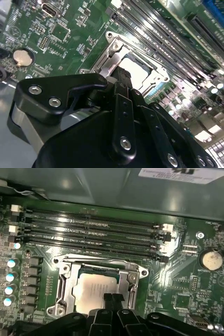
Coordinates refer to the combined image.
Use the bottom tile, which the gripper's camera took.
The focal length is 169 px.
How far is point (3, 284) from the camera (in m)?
0.19
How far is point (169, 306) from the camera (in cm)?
18.2
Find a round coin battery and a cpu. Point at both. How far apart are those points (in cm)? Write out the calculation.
Round coin battery: at (211, 258), depth ≈ 17.2 cm
Cpu: at (93, 291), depth ≈ 17.6 cm
Offset in the image plane ≈ 12.7 cm
Depth offset = 17.6 - 17.2 = 0.4 cm
Straight-line distance = √(offset in the image plane² + depth offset²) = √(12.7² + 0.4²) = 12.7 cm
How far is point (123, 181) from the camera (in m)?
0.09
